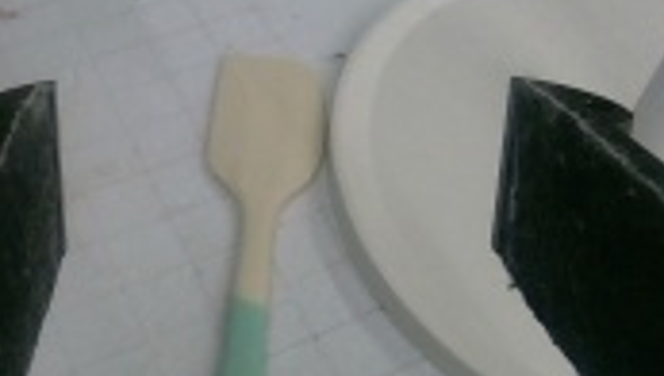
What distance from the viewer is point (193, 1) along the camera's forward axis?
13.29 inches

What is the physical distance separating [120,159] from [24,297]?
20.9 cm

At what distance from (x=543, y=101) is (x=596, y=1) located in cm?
26.4

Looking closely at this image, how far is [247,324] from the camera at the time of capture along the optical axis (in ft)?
0.842

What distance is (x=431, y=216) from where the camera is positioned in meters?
0.278

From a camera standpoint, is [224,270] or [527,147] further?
[224,270]

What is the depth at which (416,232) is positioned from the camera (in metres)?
0.273

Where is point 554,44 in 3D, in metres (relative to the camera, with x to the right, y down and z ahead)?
(0.083, -0.055, 0.328)

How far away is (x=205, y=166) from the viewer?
0.291 metres

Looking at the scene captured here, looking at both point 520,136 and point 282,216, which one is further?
point 282,216

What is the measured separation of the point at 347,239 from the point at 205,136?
65 millimetres

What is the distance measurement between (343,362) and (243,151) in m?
0.082

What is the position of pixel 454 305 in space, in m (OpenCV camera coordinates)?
(0.035, 0.034, 0.260)

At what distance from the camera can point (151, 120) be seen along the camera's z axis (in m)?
0.300

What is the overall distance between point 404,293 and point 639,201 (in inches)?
7.09

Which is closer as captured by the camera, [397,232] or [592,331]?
[592,331]

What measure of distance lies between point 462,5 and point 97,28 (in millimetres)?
146

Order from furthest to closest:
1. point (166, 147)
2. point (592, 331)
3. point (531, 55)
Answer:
point (531, 55) → point (166, 147) → point (592, 331)

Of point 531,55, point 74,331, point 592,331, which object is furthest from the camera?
point 531,55

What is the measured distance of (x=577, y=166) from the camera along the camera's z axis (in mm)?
93

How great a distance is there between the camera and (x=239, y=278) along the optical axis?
26.6 centimetres

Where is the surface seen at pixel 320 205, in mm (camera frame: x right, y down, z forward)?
(-5, 6, 287)

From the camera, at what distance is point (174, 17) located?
1.088ft
